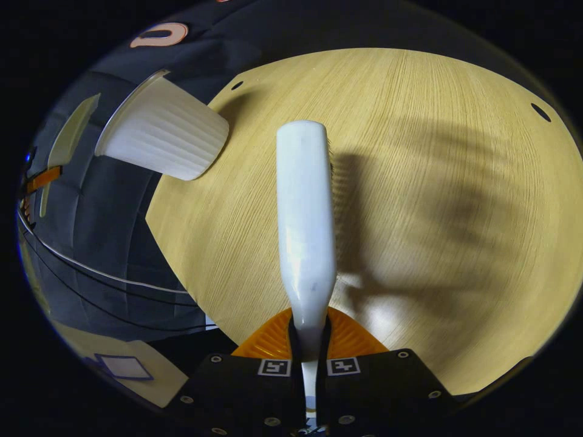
Taking depth into account, what's the distance between the small white broom at (303, 206) and the white ribbed bin at (162, 136)?
(A) 5.1 in
(B) 10.4 in
B

Depth to the white ribbed bin at (162, 136), please.
(A) 38.4 in
(B) 18.0 in
(C) 8.4 in
C

Kindly provide the distance between the surface at (217, 165) and the table at (428, 182).
(A) 4.0 in
(B) 21.7 in
(C) 12.4 in
(D) 7.1 in
C

The small white broom at (303, 206) or the surface at (356, 283): which one is farther away from the camera?
(A) the small white broom at (303, 206)
(B) the surface at (356, 283)
B

depth of the surface at (393, 184)
(A) 6.5 in
(B) 11.4 in
(C) 20.1 in
A

